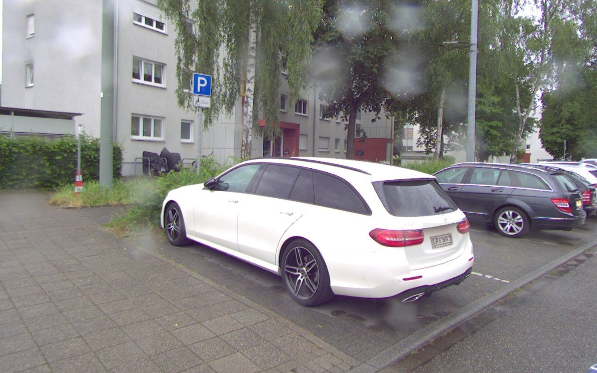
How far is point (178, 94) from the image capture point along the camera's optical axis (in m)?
11.8

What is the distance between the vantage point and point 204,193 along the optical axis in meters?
5.79

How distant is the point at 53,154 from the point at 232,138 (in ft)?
34.4

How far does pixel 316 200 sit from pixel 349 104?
73.0ft

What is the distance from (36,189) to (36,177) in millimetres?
343

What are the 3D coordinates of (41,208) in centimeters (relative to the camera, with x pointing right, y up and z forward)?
(-562, -46, 865)

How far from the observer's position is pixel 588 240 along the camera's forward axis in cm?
852

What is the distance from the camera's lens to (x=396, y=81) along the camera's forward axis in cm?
2590

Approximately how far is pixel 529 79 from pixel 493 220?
28.8 metres

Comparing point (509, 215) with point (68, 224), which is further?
point (509, 215)

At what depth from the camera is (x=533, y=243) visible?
310 inches

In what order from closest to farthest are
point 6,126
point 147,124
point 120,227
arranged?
point 120,227, point 6,126, point 147,124

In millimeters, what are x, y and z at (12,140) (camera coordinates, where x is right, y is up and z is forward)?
(-8359, 1295, 11400)

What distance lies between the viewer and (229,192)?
5387 mm

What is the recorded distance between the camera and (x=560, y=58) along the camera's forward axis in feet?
86.3

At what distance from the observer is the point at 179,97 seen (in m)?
11.7

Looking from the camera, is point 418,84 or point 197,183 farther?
point 418,84

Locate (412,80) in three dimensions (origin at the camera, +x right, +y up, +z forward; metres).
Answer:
(6.56, 5.87, 23.57)

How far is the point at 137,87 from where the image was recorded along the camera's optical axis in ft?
62.0

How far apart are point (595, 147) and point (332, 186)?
6847cm

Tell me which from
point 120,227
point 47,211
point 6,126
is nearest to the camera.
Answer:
point 120,227

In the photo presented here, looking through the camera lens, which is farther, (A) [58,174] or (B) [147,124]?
(B) [147,124]

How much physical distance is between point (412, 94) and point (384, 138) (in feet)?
46.5
